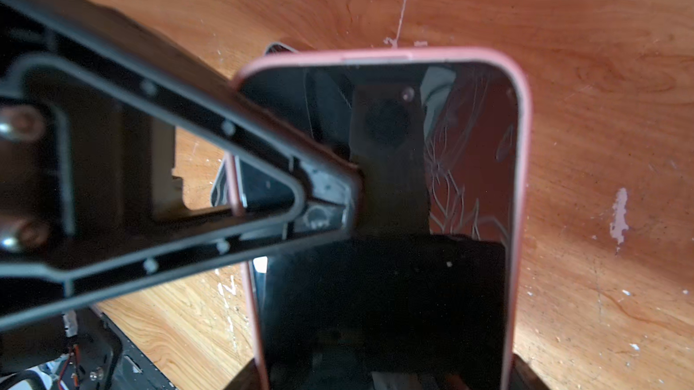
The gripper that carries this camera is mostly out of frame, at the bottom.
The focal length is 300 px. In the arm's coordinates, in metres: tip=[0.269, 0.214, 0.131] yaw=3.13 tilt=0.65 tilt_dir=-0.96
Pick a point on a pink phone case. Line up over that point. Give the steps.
Pink phone case: at (401, 56)
Spot straight below the gripper: (381, 370)
Error right in the picture ≈ 0.015 m
Error up in the picture ≈ 0.082 m
Picture right, in the arm's axes = (cos(yaw), sin(yaw)) = (cos(3.13), sin(3.13)) = (-1.000, 0.012)
Picture up, in the arm's axes = (-sin(yaw), cos(yaw)) = (-0.012, -1.000)
Move = error right · picture right + error up · picture up = 0.015 · (-1.000, 0.012) + 0.082 · (-0.012, -1.000) = (-0.016, -0.082) m
Goal = tip + move = (0.269, 0.214) + (-0.016, -0.082) = (0.253, 0.132) m
Distance to move = √((-0.016)² + (-0.082)²) = 0.084 m
Lined up before the move (within 0.02 m)? 0.084 ≥ 0.02, so no
